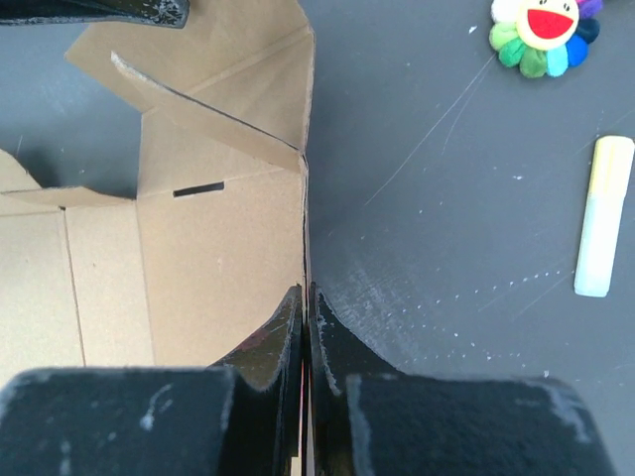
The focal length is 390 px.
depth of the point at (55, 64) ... 0.284 m.
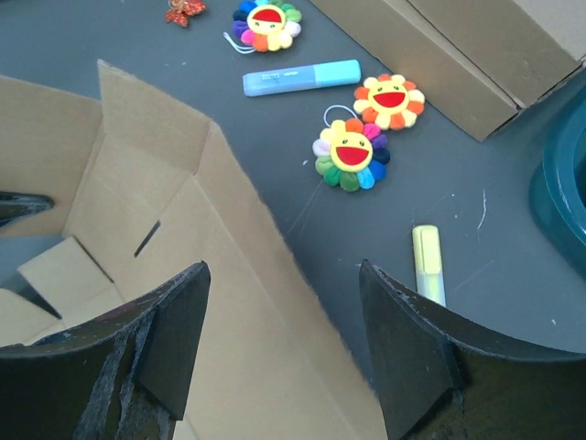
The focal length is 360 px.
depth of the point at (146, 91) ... 0.177 m.
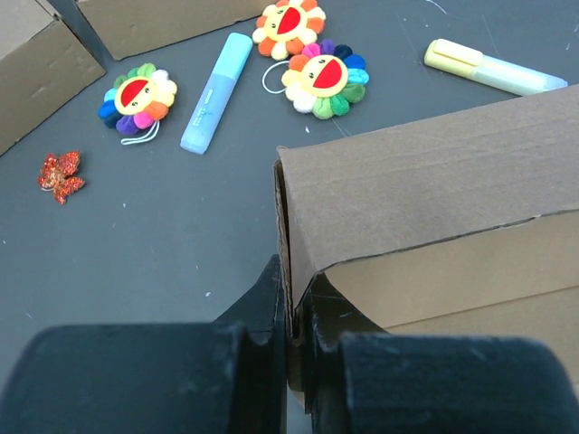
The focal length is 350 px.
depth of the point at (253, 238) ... 0.284 m.
